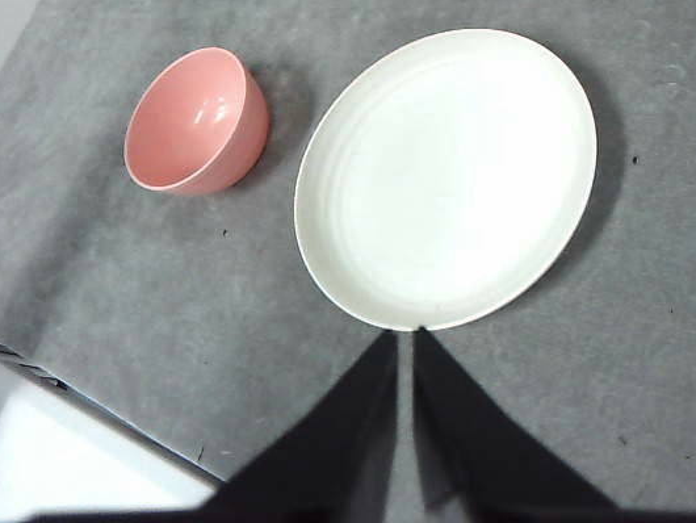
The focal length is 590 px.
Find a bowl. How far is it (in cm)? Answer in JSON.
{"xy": [198, 125], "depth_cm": 50.1}
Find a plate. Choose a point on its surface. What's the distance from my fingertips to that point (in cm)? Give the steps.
Where the fingertips would meet: at (407, 348), depth ≈ 12.3 cm
Plate: at (447, 178), depth ≈ 37.7 cm
Forward = object depth - fingertip depth = 37.7 - 12.3 = 25.4 cm
Right of the fingertips ≈ 2.7 cm
Down from the fingertips ≈ -4.7 cm
Total distance = sqrt(forward^2 + right^2 + down^2) = sqrt(25.4^2 + 2.7^2 + (-4.7)^2) = 26.0 cm
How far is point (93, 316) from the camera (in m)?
0.493
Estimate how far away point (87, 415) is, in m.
0.455
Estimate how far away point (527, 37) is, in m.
0.398
